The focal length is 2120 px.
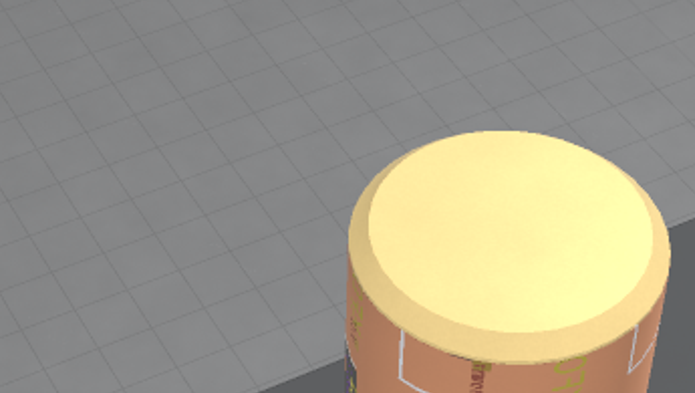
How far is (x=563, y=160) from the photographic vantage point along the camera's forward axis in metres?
0.454

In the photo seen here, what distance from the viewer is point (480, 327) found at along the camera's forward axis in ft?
1.378

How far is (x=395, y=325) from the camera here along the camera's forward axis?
426 millimetres

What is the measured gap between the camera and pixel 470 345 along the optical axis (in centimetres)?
42.0

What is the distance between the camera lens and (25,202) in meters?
1.700
